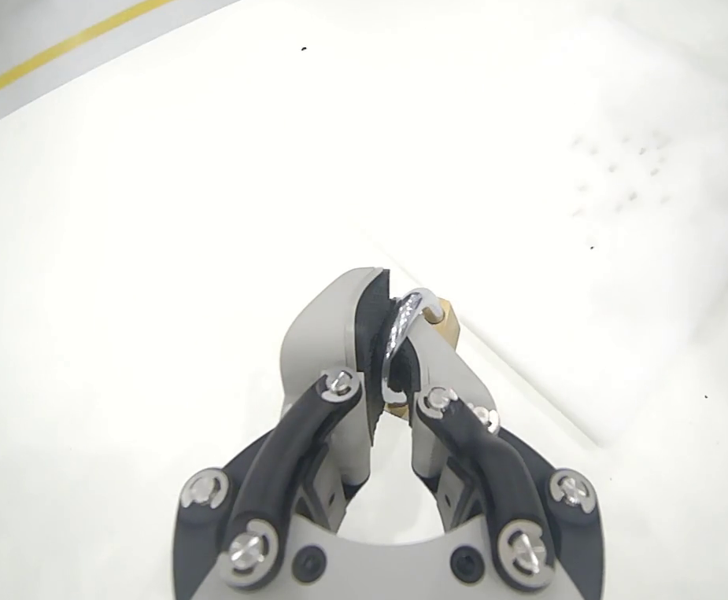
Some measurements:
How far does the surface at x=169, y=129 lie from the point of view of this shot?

10.4 inches

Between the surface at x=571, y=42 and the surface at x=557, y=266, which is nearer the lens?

the surface at x=557, y=266

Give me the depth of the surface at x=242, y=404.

7.6 inches

